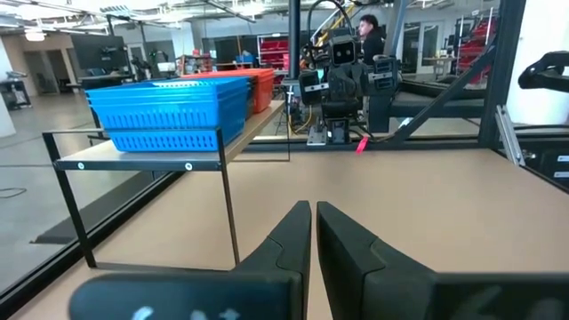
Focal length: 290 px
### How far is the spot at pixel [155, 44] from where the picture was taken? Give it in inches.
125.7 in

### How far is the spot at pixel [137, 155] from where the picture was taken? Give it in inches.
12.6 in

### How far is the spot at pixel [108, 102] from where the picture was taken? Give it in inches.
12.0 in

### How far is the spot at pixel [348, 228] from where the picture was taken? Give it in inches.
3.2 in

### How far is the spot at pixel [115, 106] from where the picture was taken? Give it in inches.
11.9 in

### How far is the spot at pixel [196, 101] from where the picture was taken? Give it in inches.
11.4 in

